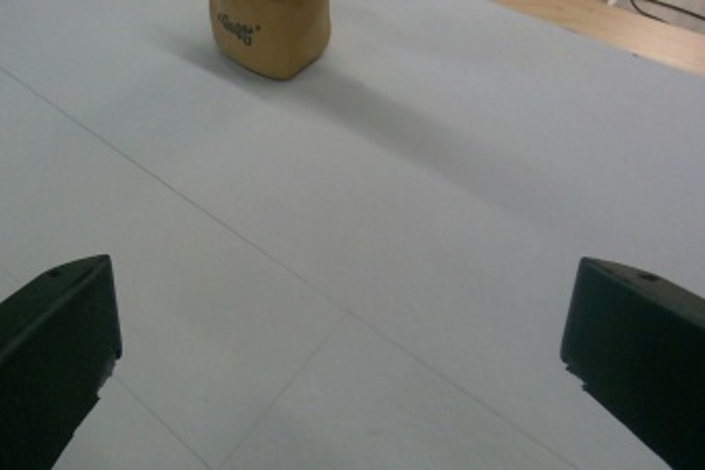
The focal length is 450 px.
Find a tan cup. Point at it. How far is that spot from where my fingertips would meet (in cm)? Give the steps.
Where the fingertips would meet: pixel (333, 282), depth ≈ 11.2 cm
Tan cup: pixel (270, 32), depth ≈ 28.0 cm
Forward = object depth - fingertip depth = 28.0 - 11.2 = 16.8 cm
Right of the fingertips ≈ -2.5 cm
Down from the fingertips ≈ -14.4 cm
Distance = √(forward² + right² + down²) = √(16.8² + (-2.5)² + (-14.4)²) = 22.3 cm
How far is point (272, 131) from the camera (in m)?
0.286
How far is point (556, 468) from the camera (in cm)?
18.1
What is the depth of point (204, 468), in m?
0.183
